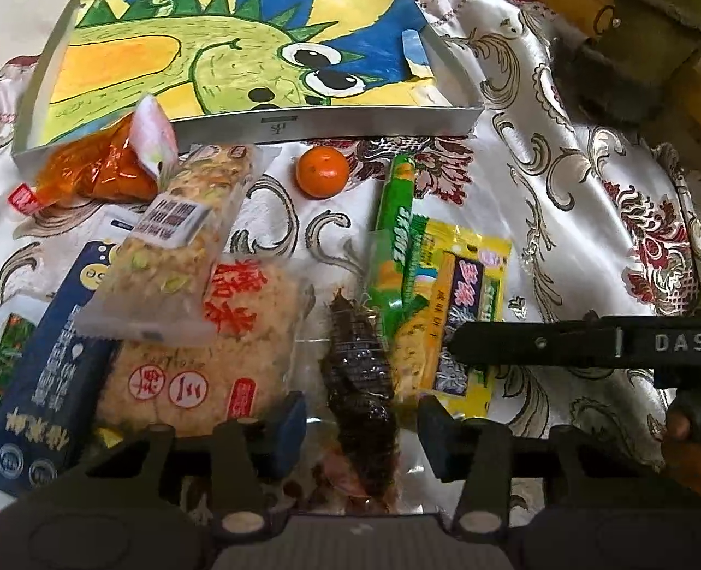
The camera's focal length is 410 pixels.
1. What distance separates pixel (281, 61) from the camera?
Approximately 311 mm.
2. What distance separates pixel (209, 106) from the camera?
Approximately 270 mm.
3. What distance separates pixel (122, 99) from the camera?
Approximately 254 mm.
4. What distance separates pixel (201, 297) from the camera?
Approximately 153 mm.
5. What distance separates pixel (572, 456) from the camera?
Approximately 74 mm.
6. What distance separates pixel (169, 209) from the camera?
Approximately 164 mm.
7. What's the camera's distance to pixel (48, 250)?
Approximately 186 mm.
